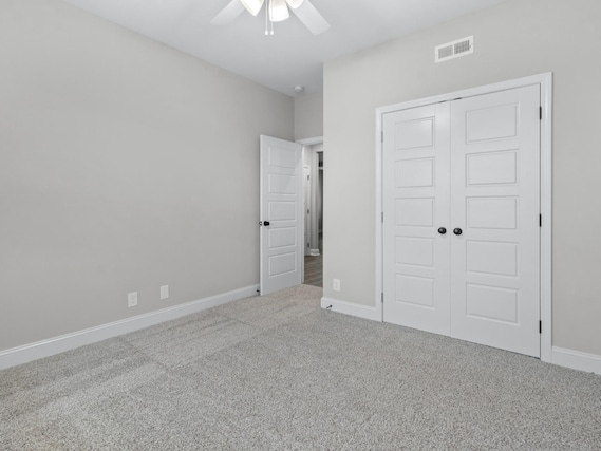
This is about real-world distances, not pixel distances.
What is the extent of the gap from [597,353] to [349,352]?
1.71 m

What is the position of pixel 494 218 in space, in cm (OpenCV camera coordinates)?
(157, -6, 281)

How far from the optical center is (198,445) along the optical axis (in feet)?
5.32

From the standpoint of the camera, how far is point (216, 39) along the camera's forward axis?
324cm

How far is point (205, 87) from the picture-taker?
374 centimetres

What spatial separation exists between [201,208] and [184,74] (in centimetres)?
143

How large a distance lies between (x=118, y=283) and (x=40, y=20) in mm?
2189

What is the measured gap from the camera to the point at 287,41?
3.30 m

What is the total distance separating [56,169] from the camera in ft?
8.53

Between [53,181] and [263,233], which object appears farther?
[263,233]

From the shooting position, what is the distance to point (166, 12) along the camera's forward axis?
278 centimetres

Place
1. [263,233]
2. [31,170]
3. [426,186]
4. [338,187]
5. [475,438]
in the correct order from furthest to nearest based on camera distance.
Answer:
[263,233]
[338,187]
[426,186]
[31,170]
[475,438]

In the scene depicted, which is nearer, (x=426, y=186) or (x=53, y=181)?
(x=53, y=181)

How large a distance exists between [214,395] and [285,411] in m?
0.47

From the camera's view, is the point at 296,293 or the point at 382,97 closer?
the point at 382,97

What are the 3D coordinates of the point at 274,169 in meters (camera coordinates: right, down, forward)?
(-0.36, -0.75, 4.53)

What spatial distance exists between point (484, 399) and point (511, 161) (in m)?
1.76

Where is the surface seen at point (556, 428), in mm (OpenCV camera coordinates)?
(1324, 1053, 1812)

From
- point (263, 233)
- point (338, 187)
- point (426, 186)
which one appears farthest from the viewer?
point (263, 233)

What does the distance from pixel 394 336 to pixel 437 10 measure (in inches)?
110

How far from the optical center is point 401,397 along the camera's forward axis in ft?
6.80

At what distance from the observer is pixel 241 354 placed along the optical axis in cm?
264

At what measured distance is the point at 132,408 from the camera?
190cm
